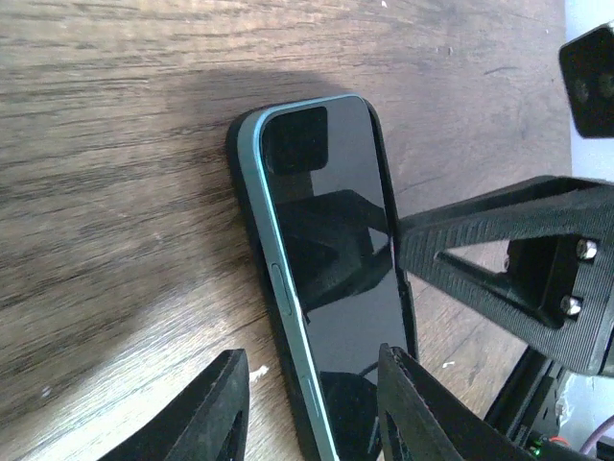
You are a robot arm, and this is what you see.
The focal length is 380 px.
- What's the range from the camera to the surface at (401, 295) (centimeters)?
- around 17.2 centimeters
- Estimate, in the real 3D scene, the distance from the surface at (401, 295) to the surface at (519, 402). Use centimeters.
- around 25.4 centimeters
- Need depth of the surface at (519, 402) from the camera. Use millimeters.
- around 337 millimeters
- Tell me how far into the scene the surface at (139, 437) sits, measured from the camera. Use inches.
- around 2.2 inches
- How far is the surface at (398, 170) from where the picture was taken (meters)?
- around 0.197 meters
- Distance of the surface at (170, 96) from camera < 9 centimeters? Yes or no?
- no
